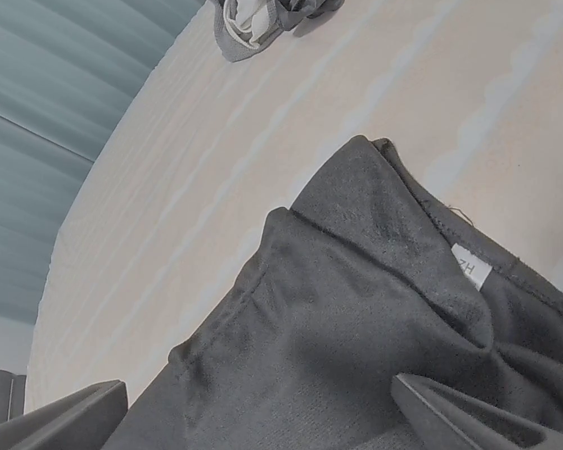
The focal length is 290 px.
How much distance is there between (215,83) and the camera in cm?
40.2

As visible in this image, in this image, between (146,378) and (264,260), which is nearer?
(264,260)

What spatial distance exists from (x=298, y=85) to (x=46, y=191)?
1.78 m

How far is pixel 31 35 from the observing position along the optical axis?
91.9 cm

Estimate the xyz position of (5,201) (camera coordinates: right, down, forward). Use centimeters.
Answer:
(-163.1, -15.9, 128.8)

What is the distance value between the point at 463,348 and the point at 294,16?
312mm

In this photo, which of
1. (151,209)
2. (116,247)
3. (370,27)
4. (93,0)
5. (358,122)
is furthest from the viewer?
(93,0)

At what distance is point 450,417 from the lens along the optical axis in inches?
2.44

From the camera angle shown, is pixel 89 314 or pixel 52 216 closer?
pixel 89 314

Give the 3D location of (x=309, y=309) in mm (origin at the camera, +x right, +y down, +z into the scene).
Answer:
(14, 42, 142)

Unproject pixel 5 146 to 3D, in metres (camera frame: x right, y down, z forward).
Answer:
(-1.463, -0.444, 1.136)

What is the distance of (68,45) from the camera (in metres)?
1.03

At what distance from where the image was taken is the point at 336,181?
16.3 centimetres

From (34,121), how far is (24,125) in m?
0.06

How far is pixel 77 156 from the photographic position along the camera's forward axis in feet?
4.46

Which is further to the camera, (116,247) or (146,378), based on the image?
(116,247)

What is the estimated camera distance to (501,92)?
130mm

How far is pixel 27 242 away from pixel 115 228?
1.71 meters

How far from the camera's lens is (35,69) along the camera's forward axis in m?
1.02

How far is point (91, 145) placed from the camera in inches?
53.73

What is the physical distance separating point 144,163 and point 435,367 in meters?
0.53

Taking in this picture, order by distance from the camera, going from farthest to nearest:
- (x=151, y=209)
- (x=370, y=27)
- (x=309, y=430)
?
(x=151, y=209), (x=370, y=27), (x=309, y=430)

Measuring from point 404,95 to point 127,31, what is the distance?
58.85 inches
